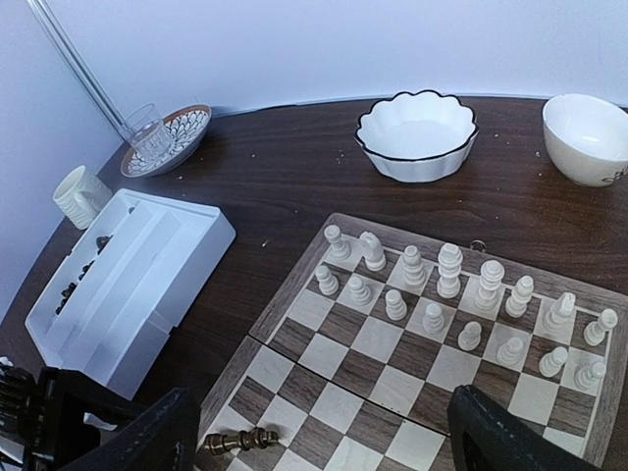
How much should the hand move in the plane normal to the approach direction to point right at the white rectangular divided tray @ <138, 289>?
left 23.0cm, down 13.0cm
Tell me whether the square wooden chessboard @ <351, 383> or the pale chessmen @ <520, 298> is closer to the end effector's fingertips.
the square wooden chessboard
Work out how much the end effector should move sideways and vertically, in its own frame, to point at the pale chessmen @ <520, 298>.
right 13.3cm, down 3.0cm
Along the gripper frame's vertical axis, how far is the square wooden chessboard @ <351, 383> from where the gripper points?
down 9.8cm
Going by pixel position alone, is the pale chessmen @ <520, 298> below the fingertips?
no
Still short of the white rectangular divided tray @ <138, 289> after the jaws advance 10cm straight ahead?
yes
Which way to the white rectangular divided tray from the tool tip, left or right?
left
